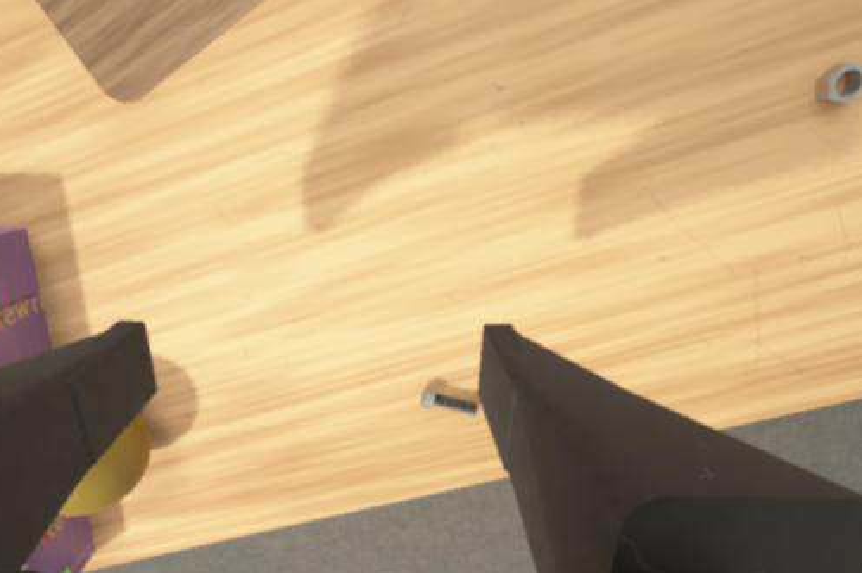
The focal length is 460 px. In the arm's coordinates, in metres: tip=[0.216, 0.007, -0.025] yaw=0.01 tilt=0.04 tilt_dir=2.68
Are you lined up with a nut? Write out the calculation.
Nut: pixel (850, 88)
Going straight down, the gripper lands at: (343, 288)
Offset right in the image ≈ 0.147 m
Offset up in the image ≈ 0.063 m
Image right, in the arm's axes = (cos(yaw), sin(yaw)) = (cos(0.01), sin(0.01)) = (1.000, 0.010)
Image up, in the arm's axes = (-sin(yaw), cos(yaw)) = (-0.010, 1.000)
Move = offset right × image right + offset up × image up = 0.147 × (1.000, 0.010) + 0.063 × (-0.010, 1.000) = (0.146, 0.064) m
New position = tip + move = (0.216, 0.007) + (0.146, 0.064) = (0.362, 0.071) m
Length of the move = √(0.146² + 0.064²) = 0.159 m
Lined up (within 0.02 m)? 0.159 ≥ 0.02, so no
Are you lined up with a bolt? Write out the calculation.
Bolt: pixel (448, 402)
Going straight down, the gripper lands at: (343, 288)
Offset right in the image ≈ 0.039 m
Offset up in the image ≈ -0.041 m
Image right, in the arm's axes = (cos(yaw), sin(yaw)) = (cos(0.01), sin(0.01)) = (1.000, 0.010)
Image up, in the arm's axes = (-sin(yaw), cos(yaw)) = (-0.010, 1.000)
Move = offset right × image right + offset up × image up = 0.039 × (1.000, 0.010) + (-0.041) × (-0.010, 1.000) = (0.039, -0.041) m
New position = tip + move = (0.216, 0.007) + (0.039, -0.041) = (0.255, -0.034) m
Length of the move = √(0.039² + (-0.041)²) = 0.057 m
Lined up (within 0.02 m)? 0.057 ≥ 0.02, so no
